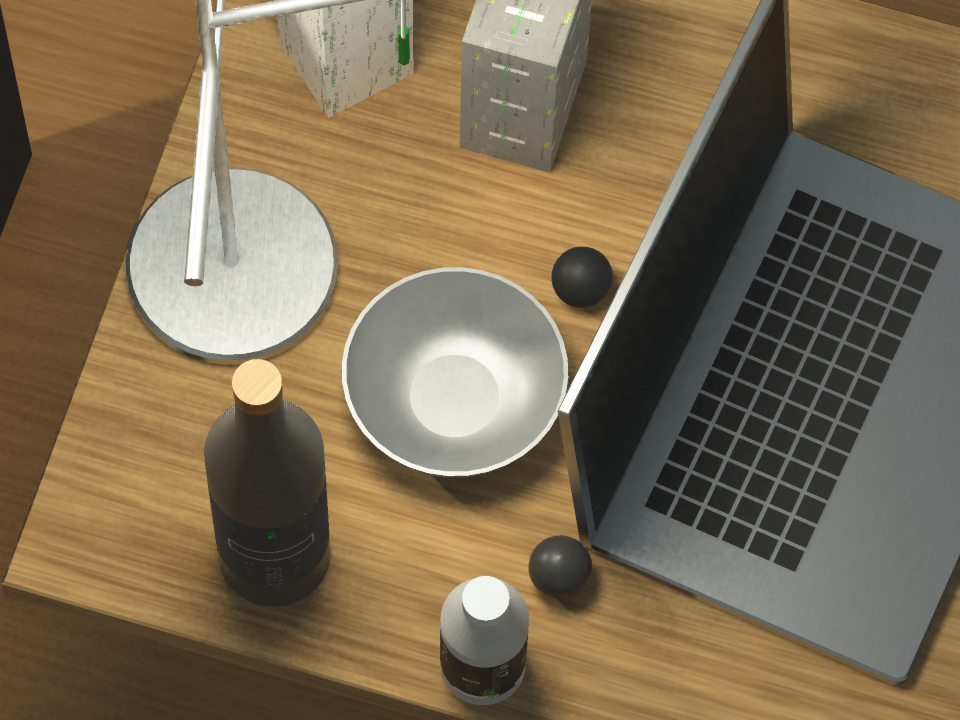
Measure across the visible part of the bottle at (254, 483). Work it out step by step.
Actual size ≈ 7.4 cm
Endpoints: (208, 487), (325, 478)
Apparent size = √((325 - 208)² + (487 - 478)²) = 117 px
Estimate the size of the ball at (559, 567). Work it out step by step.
Actual size ≈ 4.2 cm
Endpoints: (538, 589), (582, 544)
Apparent size = √((582 - 538)² + (589 - 544)²) = 63 px
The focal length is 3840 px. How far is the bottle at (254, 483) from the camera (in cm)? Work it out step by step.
Distance = focal length · actual size / apparent size = 3840 · 7.4 / 117 = 242.9 cm
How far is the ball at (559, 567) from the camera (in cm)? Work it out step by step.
Distance = focal length · actual size / apparent size = 3840 · 4.2 / 63 = 256.0 cm
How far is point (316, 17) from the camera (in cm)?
260.5
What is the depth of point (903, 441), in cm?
262.4
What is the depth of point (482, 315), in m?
2.650
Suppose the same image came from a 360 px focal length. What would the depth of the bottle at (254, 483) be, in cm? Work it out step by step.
Distance = focal length · actual size / apparent size = 360 · 7.4 / 117 = 22.8 cm
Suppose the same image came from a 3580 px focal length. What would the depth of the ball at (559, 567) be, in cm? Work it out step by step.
Distance = focal length · actual size / apparent size = 3580 · 4.2 / 63 = 238.7 cm
